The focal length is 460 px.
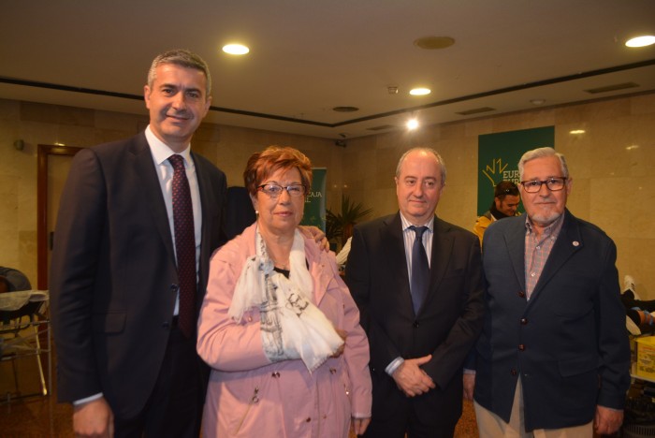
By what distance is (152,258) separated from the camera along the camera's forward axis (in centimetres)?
157

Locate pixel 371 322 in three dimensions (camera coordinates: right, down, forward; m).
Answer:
(0.21, 0.48, 2.16)

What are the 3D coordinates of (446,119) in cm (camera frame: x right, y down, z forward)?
(207, -173, 804)

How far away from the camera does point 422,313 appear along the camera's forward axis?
207cm

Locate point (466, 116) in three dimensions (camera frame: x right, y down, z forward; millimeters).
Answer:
(2344, -1729, 7812)

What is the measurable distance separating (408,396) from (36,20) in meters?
4.06

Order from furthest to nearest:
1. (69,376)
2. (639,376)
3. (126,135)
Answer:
1. (126,135)
2. (639,376)
3. (69,376)

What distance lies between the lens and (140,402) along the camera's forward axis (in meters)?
1.56

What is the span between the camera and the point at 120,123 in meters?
7.74

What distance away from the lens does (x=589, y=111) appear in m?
6.67

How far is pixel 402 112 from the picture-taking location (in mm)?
7484

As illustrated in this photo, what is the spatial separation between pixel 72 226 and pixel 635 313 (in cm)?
465

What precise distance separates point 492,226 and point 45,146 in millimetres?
7204

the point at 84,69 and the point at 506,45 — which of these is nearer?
the point at 506,45

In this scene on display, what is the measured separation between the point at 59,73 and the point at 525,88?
5.66m

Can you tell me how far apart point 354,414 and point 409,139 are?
788 centimetres

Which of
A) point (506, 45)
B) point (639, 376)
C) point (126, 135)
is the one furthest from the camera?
point (126, 135)

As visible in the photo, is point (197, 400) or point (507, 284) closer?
point (197, 400)

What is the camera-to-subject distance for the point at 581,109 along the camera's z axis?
22.1ft

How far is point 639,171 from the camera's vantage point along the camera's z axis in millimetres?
6223

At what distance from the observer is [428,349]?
6.83 feet

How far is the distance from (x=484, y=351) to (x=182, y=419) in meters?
1.35

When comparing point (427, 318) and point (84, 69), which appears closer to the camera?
point (427, 318)
